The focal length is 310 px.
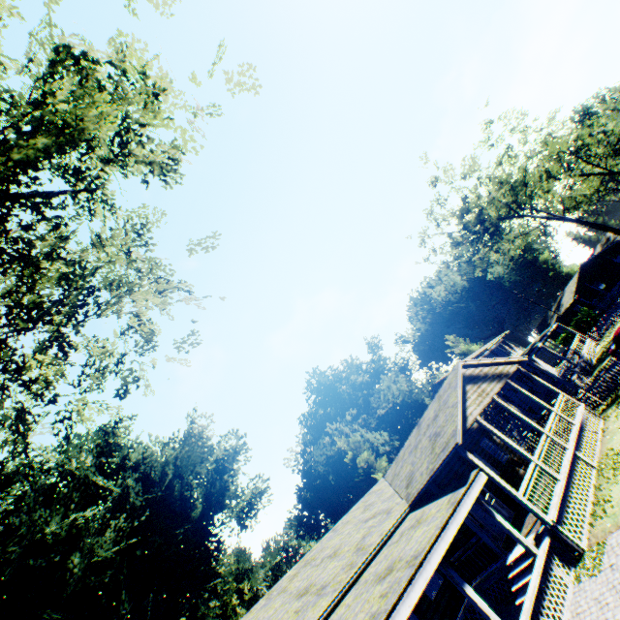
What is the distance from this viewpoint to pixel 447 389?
15914mm

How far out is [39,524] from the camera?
2706cm

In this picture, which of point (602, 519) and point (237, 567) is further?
point (237, 567)

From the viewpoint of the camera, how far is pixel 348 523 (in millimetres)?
16703

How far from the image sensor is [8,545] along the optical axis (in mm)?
26734

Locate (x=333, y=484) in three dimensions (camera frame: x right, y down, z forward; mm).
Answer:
(3498, 25771, 45688)

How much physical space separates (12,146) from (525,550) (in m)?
17.4

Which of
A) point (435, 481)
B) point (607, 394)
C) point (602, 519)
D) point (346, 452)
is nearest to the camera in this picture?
point (602, 519)

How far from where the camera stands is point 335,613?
31.3 feet

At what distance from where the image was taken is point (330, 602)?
9922 mm

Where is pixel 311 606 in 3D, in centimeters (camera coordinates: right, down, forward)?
(5, 1003, 1048)

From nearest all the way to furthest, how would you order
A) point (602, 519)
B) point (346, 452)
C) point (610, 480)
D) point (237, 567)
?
1. point (602, 519)
2. point (610, 480)
3. point (346, 452)
4. point (237, 567)

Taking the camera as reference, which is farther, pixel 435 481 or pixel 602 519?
pixel 435 481

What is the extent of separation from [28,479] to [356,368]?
46.5 meters

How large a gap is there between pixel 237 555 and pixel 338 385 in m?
38.1

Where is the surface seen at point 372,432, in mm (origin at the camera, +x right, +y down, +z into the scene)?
(9102, 17851, 45156)

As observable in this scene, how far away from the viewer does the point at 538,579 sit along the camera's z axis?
8859 mm

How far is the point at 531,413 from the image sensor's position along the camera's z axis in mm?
28281

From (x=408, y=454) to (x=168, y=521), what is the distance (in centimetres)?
3747

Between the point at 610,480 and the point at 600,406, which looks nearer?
the point at 610,480

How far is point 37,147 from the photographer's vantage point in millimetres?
4598

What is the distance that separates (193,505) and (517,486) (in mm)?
35277

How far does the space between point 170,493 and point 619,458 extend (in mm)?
39104
